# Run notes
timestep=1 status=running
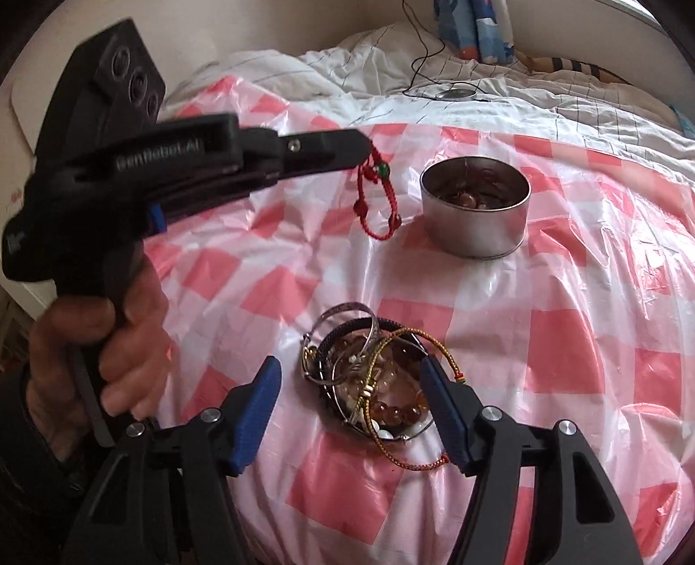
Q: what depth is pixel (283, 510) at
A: The depth is 11.4cm.
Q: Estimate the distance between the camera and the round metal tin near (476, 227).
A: Around 18.6cm.
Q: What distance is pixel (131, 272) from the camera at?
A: 9.0cm.
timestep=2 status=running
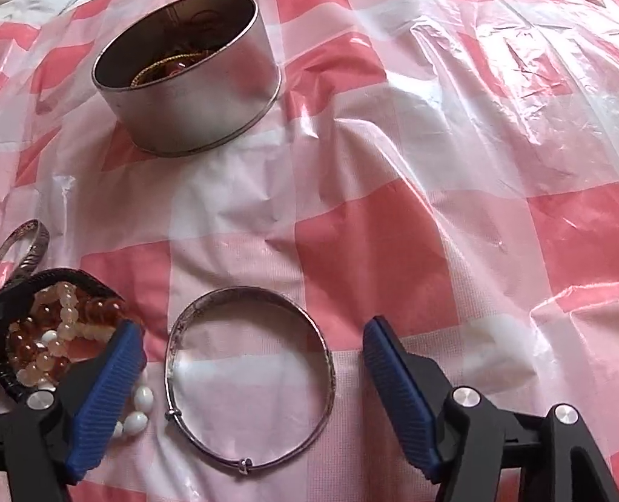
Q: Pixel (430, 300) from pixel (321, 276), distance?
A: Somewhere around 4.2cm.
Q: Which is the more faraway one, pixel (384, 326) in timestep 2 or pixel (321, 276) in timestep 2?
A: Pixel (321, 276) in timestep 2 is the farther one.
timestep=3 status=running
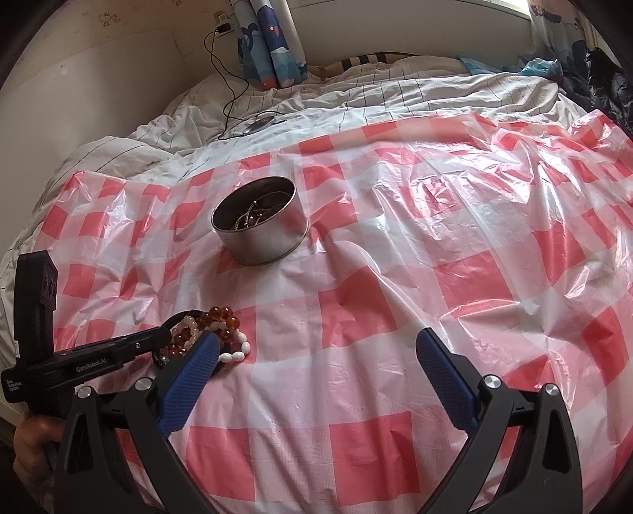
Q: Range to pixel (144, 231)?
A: Maybe 33.0cm.
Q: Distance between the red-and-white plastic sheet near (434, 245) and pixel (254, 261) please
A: Around 17.7cm, point to point.
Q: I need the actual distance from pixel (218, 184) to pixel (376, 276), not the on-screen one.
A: About 31.7cm apart.
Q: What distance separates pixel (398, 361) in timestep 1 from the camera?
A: Somewhere near 16.3cm.
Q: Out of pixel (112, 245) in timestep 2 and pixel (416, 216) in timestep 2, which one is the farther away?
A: Pixel (112, 245) in timestep 2 is deeper.
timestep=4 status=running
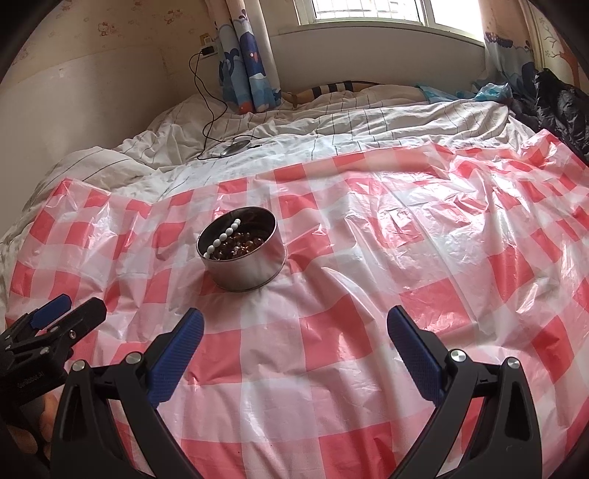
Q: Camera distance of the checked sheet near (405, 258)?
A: I'd estimate 21.8cm.
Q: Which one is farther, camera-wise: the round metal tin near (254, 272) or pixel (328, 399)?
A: The round metal tin near (254, 272).
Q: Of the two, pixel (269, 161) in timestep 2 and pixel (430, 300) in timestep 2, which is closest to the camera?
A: Pixel (430, 300) in timestep 2.
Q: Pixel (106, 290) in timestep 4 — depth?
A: 28.3cm, roughly.
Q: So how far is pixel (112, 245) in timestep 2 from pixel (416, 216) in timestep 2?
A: roughly 13.9cm
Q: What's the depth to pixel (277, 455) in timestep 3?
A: Looks like 11.6cm.
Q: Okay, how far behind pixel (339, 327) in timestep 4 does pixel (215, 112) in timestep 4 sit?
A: Pixel (215, 112) in timestep 4 is farther by 57.8cm.
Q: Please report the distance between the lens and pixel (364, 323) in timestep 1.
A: The camera is 18.3cm from pixel (364, 323) in timestep 1.
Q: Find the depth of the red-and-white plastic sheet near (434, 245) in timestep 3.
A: About 19.7cm.
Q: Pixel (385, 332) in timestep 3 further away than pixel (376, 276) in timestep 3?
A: No
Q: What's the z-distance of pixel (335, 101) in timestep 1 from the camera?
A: About 52.2cm.
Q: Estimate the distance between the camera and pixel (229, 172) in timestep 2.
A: Looks like 17.0cm.
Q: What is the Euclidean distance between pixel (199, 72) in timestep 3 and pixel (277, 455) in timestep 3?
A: Close to 145.9cm.
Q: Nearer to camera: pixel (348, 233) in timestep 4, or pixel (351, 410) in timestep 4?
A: pixel (351, 410) in timestep 4
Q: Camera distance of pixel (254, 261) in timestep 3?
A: 24.7cm, roughly.
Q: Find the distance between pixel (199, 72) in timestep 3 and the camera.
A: I'd estimate 84.5cm.
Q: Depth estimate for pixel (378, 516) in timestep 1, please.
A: Roughly 10.3cm.
